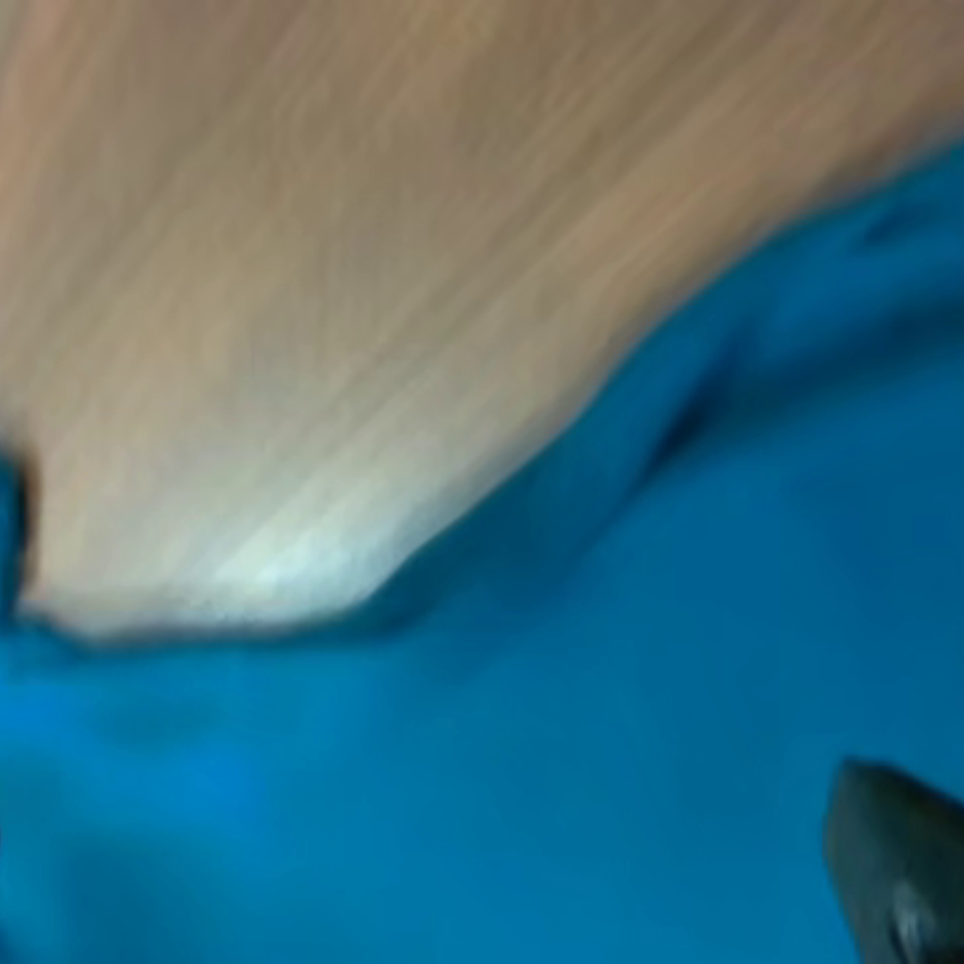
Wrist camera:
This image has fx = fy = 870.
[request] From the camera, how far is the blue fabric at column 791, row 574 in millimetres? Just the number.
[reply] 219
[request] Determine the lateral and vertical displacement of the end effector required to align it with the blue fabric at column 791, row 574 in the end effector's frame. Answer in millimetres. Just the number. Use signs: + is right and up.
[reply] 91, -41
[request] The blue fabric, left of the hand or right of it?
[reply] right
